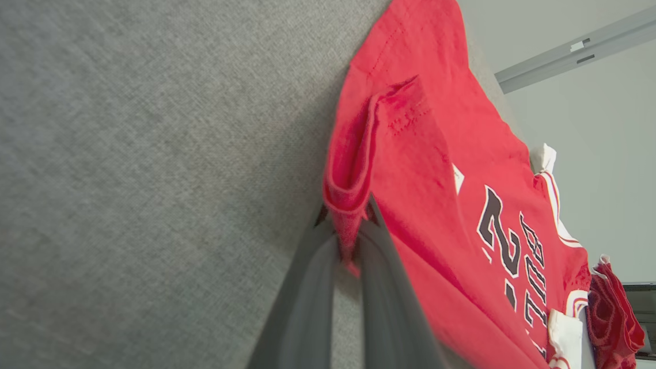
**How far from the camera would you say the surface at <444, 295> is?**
Roughly 13.6 cm.

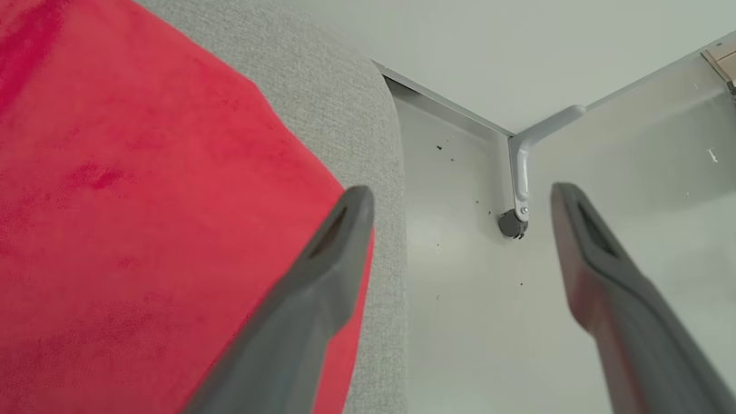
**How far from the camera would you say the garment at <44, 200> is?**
Roughly 15.0 cm.

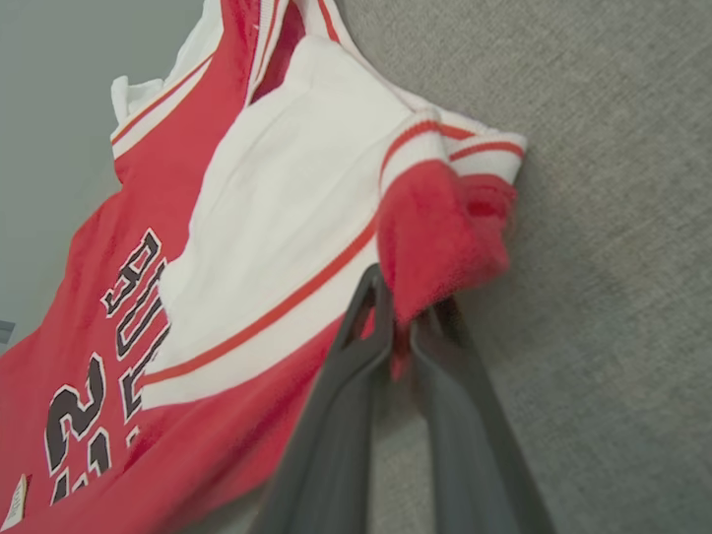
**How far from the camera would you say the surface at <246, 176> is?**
Roughly 17.3 cm.

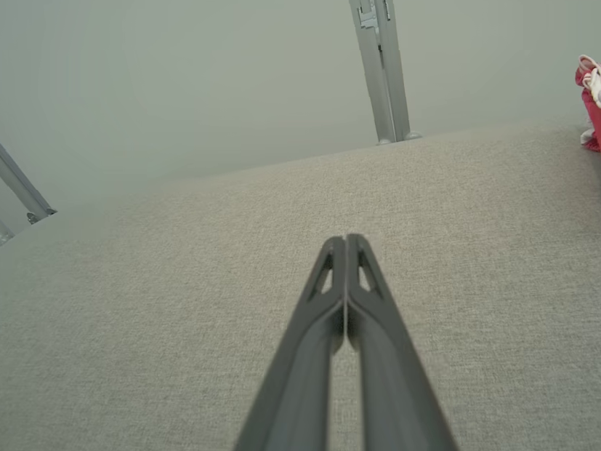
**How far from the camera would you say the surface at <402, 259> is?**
Roughly 26.6 cm.

